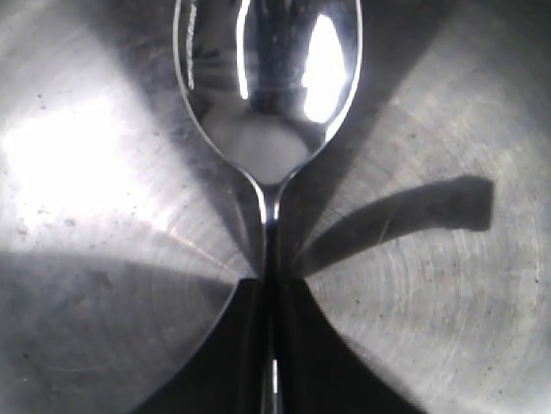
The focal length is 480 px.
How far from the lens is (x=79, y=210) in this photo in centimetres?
12.4

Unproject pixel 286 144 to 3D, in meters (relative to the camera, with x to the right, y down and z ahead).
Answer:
(0.003, -0.014, 0.109)

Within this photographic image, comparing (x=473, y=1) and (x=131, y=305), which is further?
(x=131, y=305)

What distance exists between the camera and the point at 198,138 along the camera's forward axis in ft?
0.39

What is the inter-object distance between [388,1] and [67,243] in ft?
0.32

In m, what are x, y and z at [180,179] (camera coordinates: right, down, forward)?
(-0.024, -0.007, 0.123)

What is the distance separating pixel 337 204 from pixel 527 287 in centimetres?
5.5

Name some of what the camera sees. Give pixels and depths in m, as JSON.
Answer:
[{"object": "spoon", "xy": [268, 82], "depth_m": 0.103}]

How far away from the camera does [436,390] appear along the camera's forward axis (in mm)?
142

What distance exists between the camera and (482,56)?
0.367ft

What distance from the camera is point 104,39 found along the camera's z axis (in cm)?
11.0

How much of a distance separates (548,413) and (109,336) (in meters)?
0.12

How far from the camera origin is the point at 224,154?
110mm

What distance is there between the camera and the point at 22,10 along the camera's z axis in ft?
0.34

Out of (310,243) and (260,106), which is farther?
(310,243)

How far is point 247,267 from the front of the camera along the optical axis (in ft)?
0.43

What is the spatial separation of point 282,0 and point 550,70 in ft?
0.21
